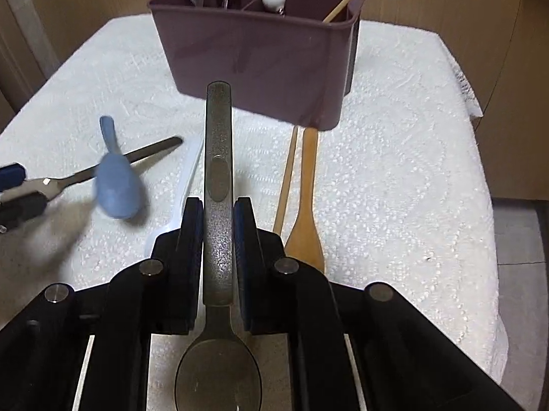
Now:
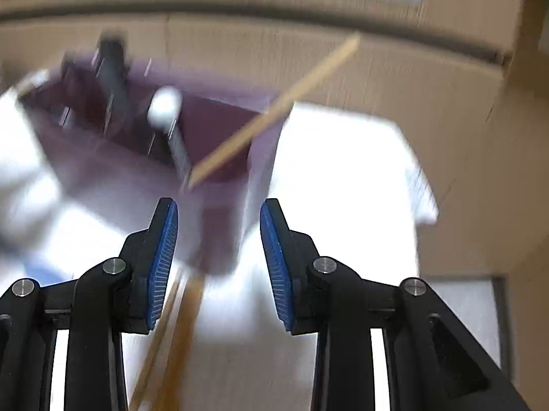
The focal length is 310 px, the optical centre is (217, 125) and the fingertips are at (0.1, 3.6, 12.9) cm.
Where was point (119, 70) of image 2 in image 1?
out of view
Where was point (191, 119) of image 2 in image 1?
[291, 5]
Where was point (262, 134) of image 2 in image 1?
[355, 1]
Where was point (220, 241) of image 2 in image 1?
[332, 93]
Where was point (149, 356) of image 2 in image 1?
[284, 185]
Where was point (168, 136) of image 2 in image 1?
[281, 13]
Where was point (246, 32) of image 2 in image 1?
out of view
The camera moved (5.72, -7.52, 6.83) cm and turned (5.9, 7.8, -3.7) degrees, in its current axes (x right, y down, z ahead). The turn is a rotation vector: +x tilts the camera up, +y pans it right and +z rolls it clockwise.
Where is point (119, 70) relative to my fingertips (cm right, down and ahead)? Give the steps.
Match in image 1: out of view, so can't triangulate
Depth ≈ 22.2 cm
Right of the camera ≈ -7.4 cm
Down from the camera ≈ -4.1 cm
From the fingertips = (right, down, depth) - fingertips = (-7.4, -4.1, 22.2) - (0.1, 3.6, 12.9) = (-7.5, -7.7, 9.3) cm
Between the fingers? no
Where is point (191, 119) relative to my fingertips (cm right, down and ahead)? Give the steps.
Match in image 1: (291, 5)
Lens distortion: too large to triangulate
Depth ≈ 21.7 cm
Right of the camera = (x - centre x) × depth / focal length = (191 - 217) × 21.7 / 310 = -1.8 cm
Down from the camera = (y - centre y) × depth / focal length = (119 - 125) × 21.7 / 310 = -0.4 cm
From the fingertips = (right, down, depth) - fingertips = (-1.8, -0.4, 21.7) - (0.1, 3.6, 12.9) = (-1.9, -4.0, 8.8) cm
Between the fingers? no
